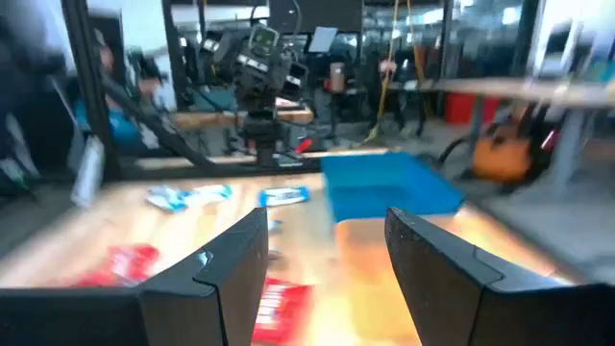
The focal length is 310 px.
Operator: How far do the arm's fingertips sit from the red sweet seen at (284, 299)?
Robot: Around 25.3 cm, I'd say.
